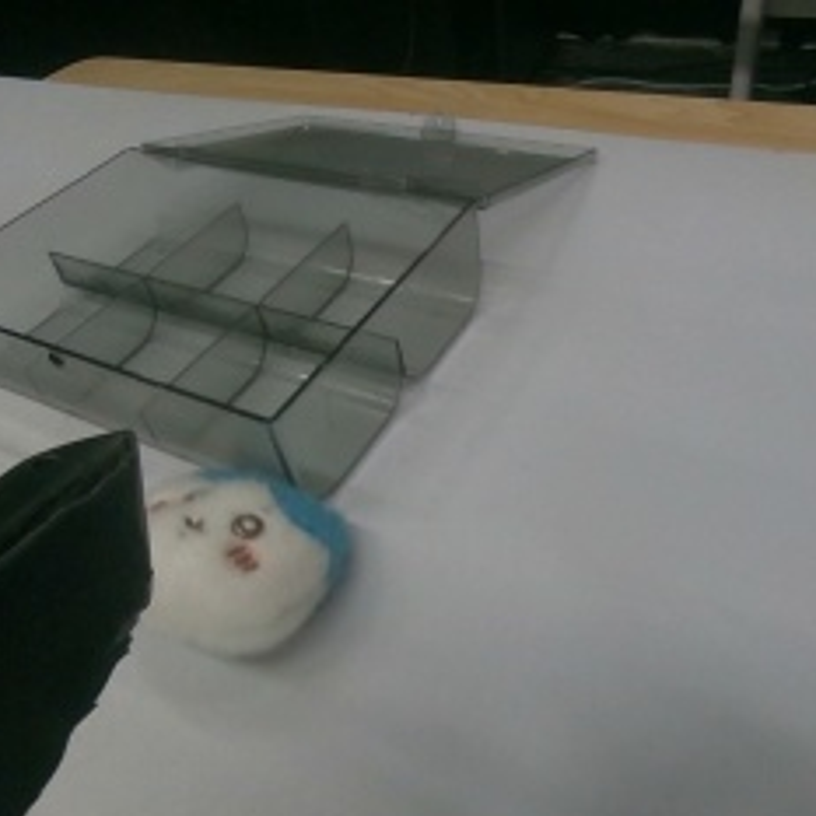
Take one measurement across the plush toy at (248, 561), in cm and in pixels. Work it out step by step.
Physical span ≈ 4.8 cm
Edge pixels: (248, 474), (248, 653)
Span in the image = 653 - 474 = 179 px
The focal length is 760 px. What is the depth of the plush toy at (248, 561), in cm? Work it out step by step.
Depth = focal length · physical span / span in the image = 760 · 4.8 / 179 = 20.4 cm
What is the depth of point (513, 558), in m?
0.217
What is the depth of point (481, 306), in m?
0.303
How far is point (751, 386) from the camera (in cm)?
25.4
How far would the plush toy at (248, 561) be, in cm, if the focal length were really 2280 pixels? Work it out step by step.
Depth = focal length · physical span / span in the image = 2280 · 4.8 / 179 = 61.1 cm
